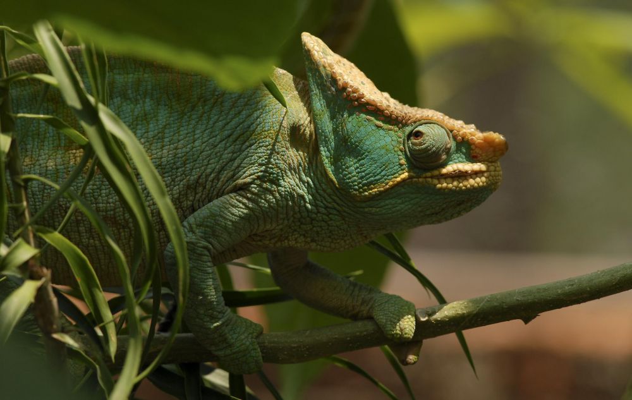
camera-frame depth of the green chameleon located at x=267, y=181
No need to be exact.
420mm
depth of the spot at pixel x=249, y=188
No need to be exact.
418mm
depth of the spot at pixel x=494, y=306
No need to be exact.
408mm
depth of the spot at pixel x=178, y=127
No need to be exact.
421mm
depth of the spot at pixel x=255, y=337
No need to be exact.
423mm
